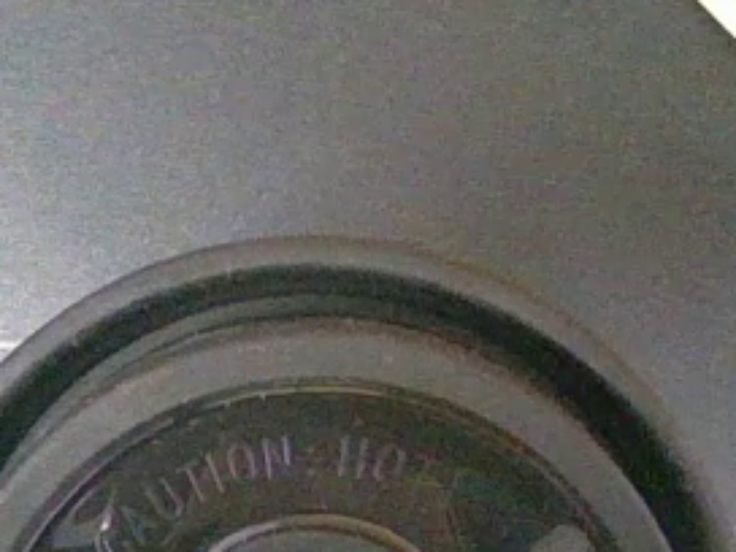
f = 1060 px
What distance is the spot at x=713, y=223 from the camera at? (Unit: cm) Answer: Around 22.0 cm.
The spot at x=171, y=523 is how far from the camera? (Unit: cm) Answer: Around 9.1 cm.
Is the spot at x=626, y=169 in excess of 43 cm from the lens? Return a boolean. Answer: False
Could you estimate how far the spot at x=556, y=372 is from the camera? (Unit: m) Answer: Around 0.103 m.
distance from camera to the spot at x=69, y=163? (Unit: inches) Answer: Around 8.4 in.
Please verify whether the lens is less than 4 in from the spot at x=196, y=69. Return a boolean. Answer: False
